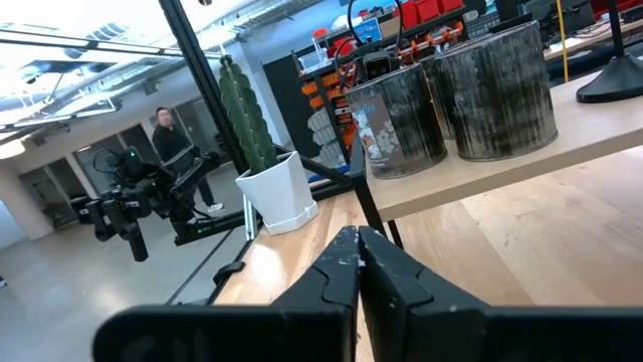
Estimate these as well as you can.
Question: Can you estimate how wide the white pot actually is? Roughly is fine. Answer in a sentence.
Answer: The white pot is roughly 12 cm across.

